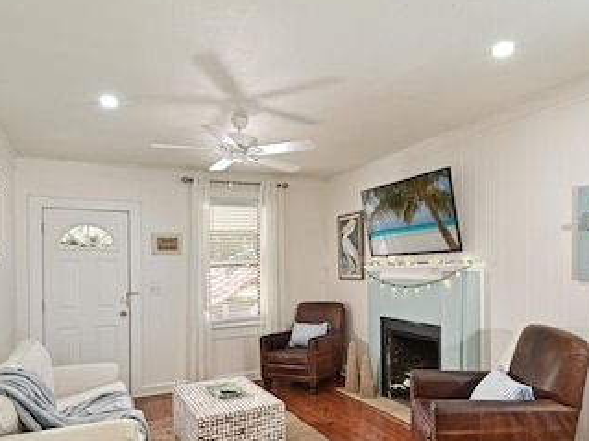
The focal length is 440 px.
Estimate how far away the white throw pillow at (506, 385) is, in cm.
264.3
